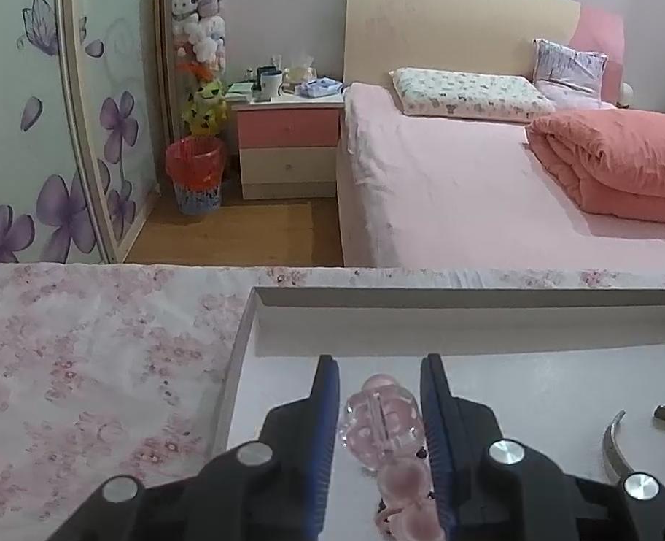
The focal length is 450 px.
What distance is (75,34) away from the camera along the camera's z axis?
108.5 centimetres

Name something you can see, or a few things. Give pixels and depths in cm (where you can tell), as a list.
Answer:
- white tray (455,297): 27.7 cm
- pink bead bracelet (398,444)
- bangle (619,444)

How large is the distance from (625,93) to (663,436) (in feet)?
7.941

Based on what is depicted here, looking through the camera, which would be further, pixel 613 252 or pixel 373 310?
pixel 613 252

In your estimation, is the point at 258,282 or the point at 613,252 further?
the point at 613,252

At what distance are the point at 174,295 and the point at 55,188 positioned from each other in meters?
1.153

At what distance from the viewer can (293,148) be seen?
1867 mm

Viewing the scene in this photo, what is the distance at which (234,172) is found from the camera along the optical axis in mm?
2058

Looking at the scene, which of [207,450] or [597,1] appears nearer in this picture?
[207,450]

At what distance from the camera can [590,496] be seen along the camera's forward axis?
0.063m

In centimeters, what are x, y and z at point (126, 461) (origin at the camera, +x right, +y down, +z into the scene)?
(-11.3, 10.2, 20.8)

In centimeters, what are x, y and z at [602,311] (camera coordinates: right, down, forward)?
(19.2, 3.1, 27.8)

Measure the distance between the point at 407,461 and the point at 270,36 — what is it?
2.148 m

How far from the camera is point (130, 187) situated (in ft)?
5.635

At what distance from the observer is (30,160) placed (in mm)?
1023

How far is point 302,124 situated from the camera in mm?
1809

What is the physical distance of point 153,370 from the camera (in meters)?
0.262
